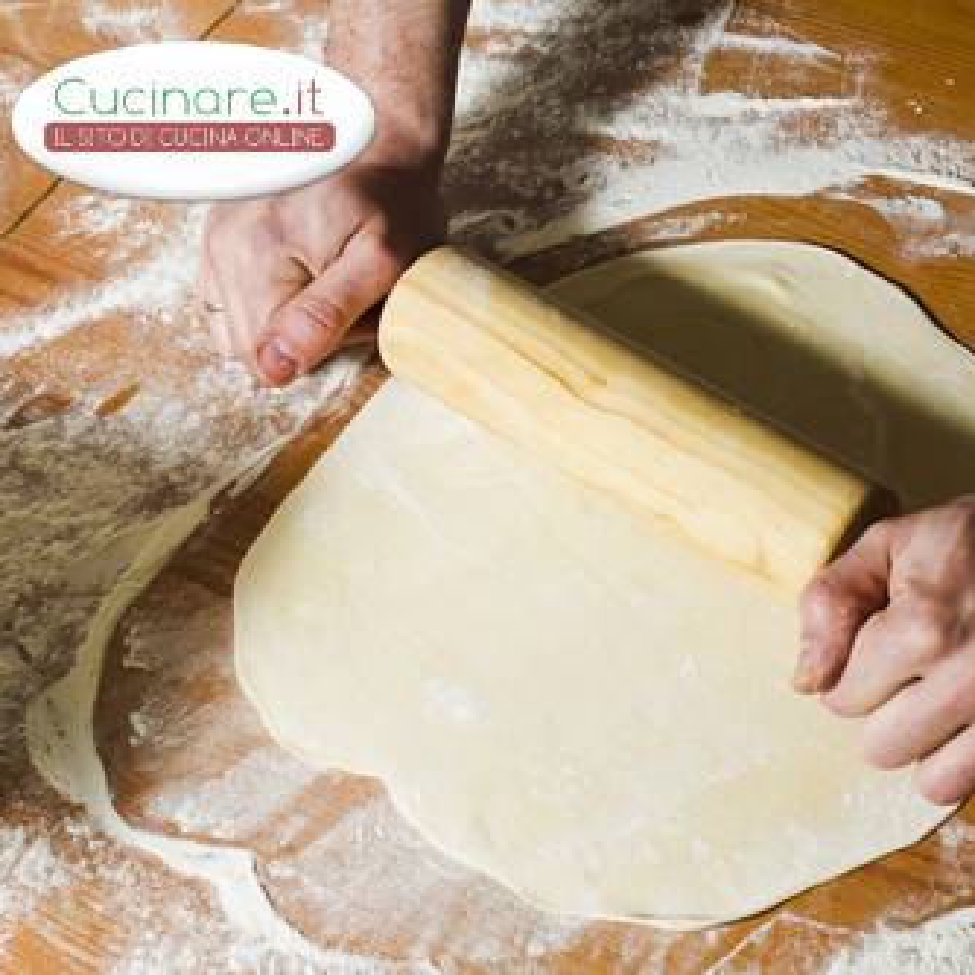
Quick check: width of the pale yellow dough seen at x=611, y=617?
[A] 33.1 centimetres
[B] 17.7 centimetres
[A]

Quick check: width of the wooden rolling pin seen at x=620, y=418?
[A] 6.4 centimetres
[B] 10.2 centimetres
[A]

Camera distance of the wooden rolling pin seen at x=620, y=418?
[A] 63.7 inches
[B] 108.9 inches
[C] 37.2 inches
[C]

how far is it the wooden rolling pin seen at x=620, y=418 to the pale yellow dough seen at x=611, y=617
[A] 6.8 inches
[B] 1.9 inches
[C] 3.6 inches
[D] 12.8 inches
[C]

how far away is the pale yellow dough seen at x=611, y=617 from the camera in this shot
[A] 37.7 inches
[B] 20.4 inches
[A]

